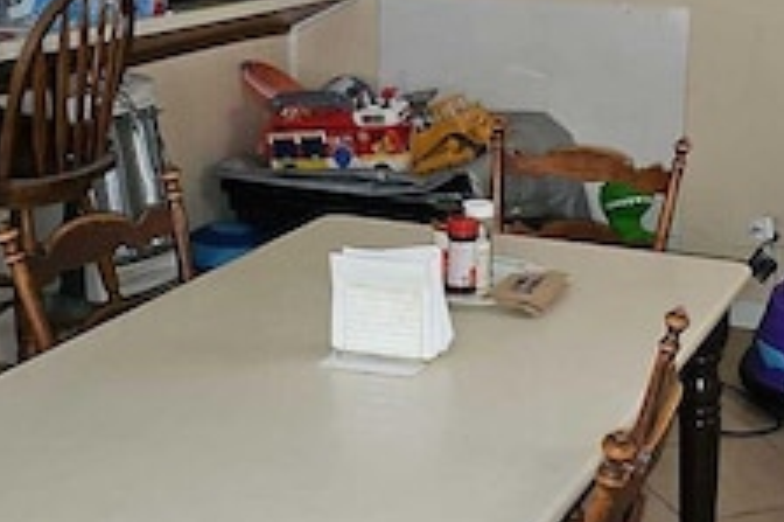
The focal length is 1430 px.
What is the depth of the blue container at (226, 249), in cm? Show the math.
Opposite edges: (192, 262), (257, 233)
True size: about 21.8 cm
Size in the image = sqrt((257 - 192)^2 + (262 - 233)^2) = 71 px
Depth = focal length * true size / size in the image = 1430 * 21.8 / 71 = 439.1 cm
